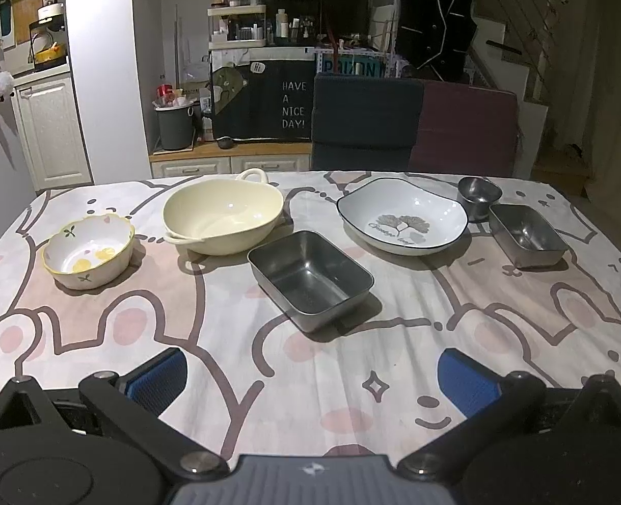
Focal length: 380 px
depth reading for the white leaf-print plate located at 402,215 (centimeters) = 63.7
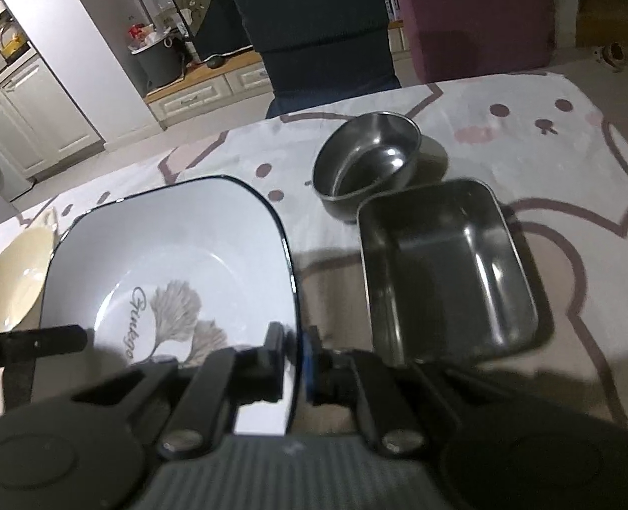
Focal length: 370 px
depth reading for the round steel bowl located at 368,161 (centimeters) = 35.8
